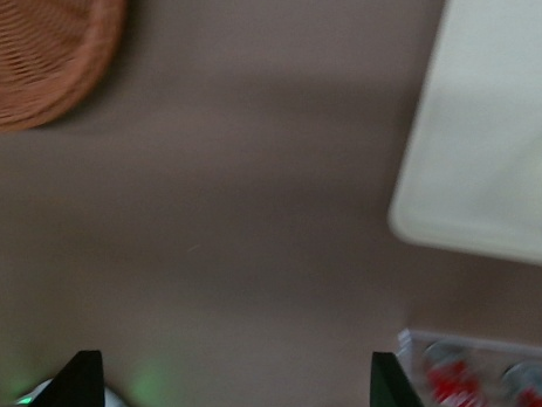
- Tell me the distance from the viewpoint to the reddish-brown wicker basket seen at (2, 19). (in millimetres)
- 417 millimetres
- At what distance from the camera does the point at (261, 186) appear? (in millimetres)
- 472 millimetres
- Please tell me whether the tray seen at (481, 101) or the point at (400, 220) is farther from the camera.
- the point at (400, 220)
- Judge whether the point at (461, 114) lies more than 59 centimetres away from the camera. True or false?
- false
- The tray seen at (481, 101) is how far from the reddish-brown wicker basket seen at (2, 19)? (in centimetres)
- 44.0 centimetres
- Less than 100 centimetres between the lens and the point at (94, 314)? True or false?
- true
